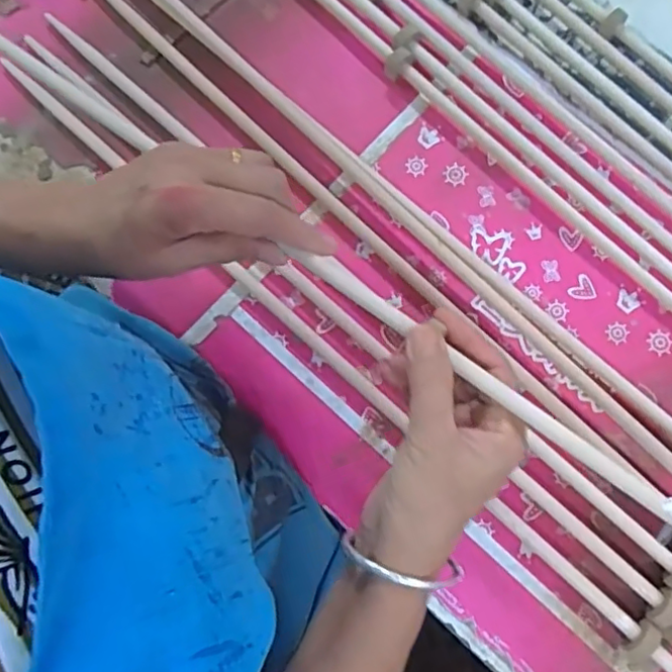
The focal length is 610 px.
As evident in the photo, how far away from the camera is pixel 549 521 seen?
42.0 centimetres

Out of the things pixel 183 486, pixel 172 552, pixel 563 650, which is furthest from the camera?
pixel 563 650

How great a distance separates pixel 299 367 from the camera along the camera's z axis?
1.530 ft

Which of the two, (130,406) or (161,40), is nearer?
(130,406)

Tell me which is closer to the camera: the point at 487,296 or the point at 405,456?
the point at 405,456

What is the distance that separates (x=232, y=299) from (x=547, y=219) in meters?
0.247

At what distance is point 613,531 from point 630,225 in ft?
0.736

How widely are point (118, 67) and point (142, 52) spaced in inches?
1.00

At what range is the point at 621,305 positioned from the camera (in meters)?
0.433

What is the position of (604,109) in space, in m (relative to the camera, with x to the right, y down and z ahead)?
(0.212, -0.179, 0.453)

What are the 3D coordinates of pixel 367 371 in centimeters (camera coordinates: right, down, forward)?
(2.5, 2.5, 45.4)

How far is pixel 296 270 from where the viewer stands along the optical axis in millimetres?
468

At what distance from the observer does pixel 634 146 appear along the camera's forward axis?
1.460ft

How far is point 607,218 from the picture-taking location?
17.45 inches

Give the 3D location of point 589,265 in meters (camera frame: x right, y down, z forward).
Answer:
(0.192, -0.054, 0.441)

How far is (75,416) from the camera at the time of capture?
0.826 ft

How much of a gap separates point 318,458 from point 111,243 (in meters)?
0.208

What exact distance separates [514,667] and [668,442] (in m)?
0.186

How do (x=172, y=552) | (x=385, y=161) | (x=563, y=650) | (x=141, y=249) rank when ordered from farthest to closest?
(x=385, y=161) → (x=563, y=650) → (x=141, y=249) → (x=172, y=552)

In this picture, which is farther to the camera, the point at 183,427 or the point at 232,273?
the point at 232,273

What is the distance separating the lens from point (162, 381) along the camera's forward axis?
12.83 inches

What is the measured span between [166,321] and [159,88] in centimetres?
19.3

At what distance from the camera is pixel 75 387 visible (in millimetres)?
257
